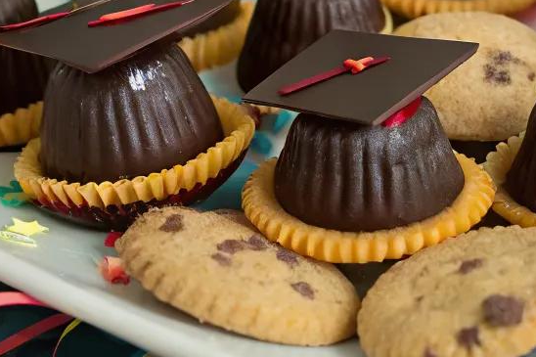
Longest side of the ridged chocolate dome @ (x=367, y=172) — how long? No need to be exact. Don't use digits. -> Four centimetres.
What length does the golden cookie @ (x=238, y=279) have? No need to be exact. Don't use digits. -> Six centimetres.
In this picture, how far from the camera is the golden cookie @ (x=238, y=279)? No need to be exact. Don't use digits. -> Fifty-nine centimetres.
